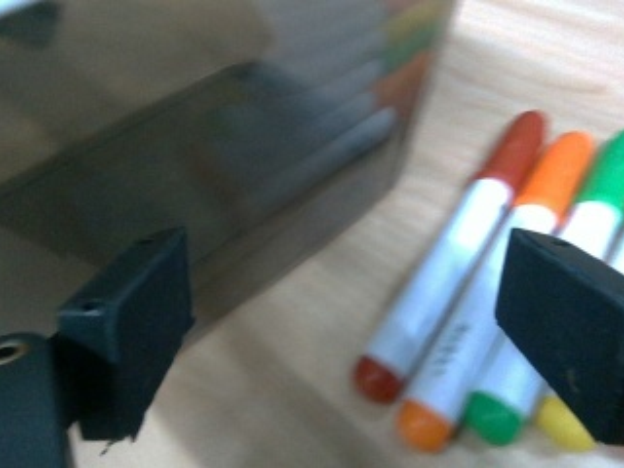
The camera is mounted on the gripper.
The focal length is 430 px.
Compared with point (x=461, y=408), is point (x=355, y=270) closer to the camera? no
Point (x=552, y=32) and point (x=355, y=270): distance? Report lengths in mm. 181
Looking at this photo, what's the depth of point (x=552, y=32)? Report lengths in mm. 229
How far does point (x=484, y=26) lie from the point of view of this shot? Report lengths in mm. 237
Estimate depth: point (x=478, y=69). Report lengths in mm. 216
Please give distance of point (x=172, y=394) from point (x=478, y=69). Report lengths in mm. 204
Where along the depth axis is point (x=472, y=250), counting from the camera? Report lengths in mm. 144
how far away is point (x=172, y=394) from the camera in this shot
Report lengths in mm. 136
